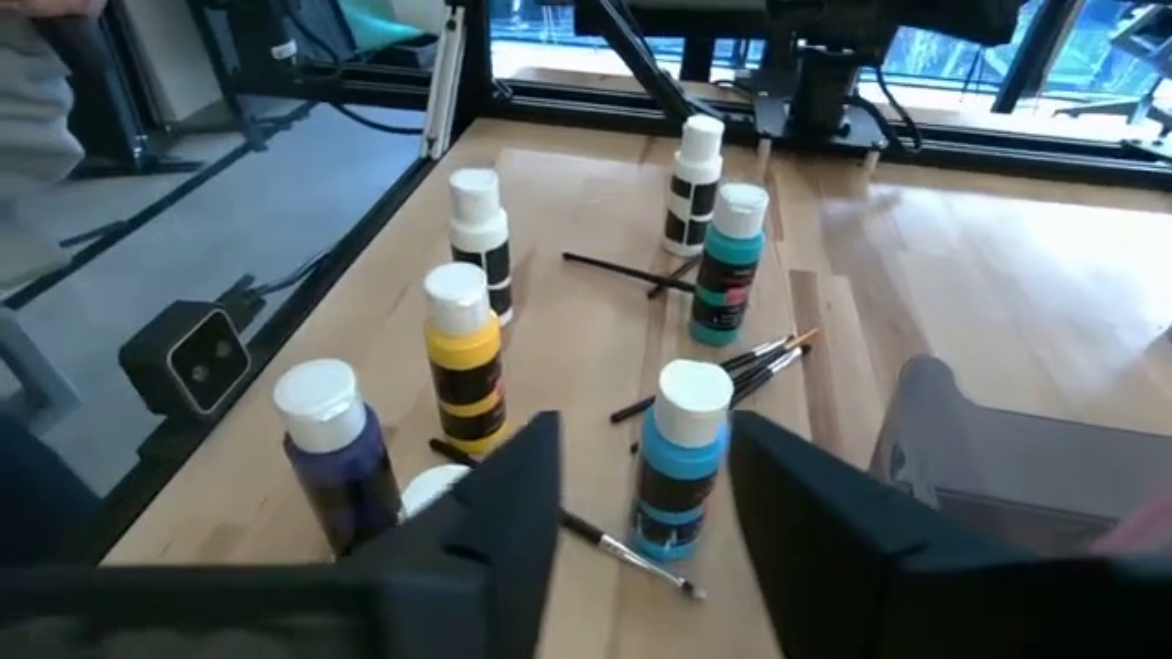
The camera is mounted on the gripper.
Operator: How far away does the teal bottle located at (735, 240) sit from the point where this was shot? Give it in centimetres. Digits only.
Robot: 33.3
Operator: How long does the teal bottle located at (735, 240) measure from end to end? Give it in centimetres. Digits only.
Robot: 10.1
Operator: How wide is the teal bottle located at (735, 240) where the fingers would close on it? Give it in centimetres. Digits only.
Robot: 3.2
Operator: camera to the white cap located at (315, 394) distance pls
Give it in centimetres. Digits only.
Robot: 20.2
